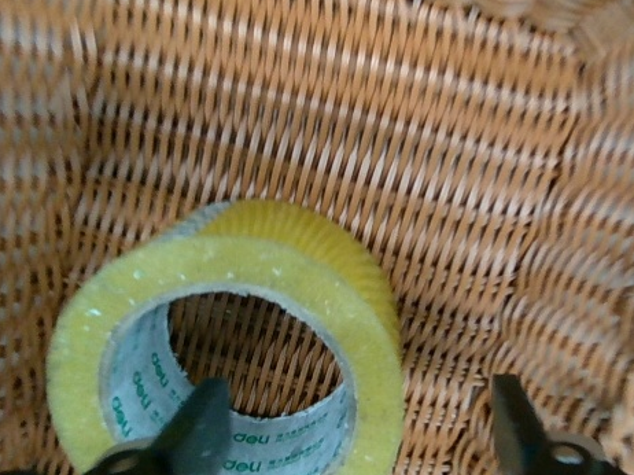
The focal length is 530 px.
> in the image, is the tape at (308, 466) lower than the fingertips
Yep
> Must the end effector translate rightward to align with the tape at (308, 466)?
Nope
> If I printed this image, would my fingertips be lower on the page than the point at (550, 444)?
Nope
